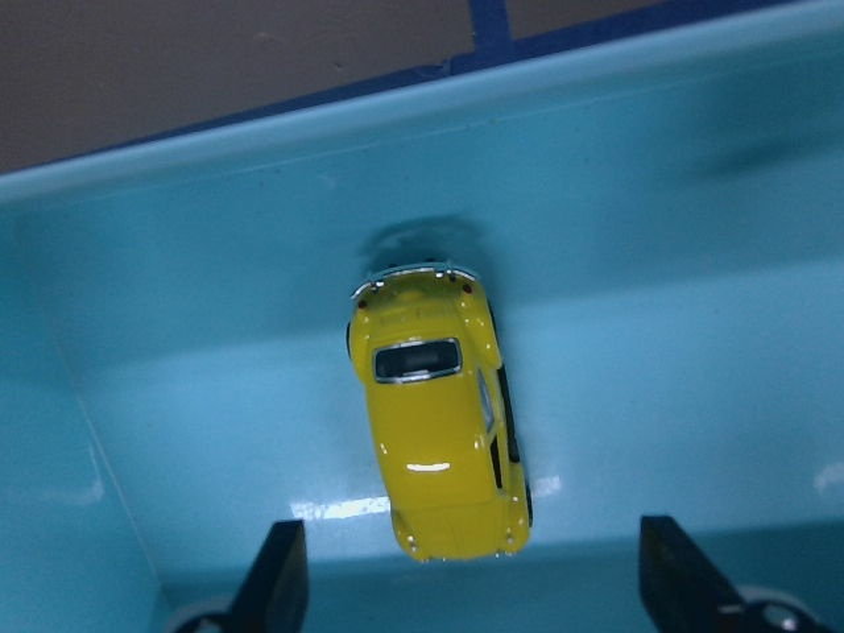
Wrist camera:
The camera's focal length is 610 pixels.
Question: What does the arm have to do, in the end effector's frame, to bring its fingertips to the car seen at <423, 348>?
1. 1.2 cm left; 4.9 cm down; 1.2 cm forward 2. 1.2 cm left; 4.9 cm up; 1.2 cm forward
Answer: 2

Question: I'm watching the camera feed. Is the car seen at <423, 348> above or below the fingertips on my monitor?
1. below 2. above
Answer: 2

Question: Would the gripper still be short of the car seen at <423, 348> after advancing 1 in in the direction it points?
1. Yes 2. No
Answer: 2

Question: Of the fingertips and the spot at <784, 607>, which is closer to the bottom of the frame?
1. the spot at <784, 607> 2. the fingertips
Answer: 1

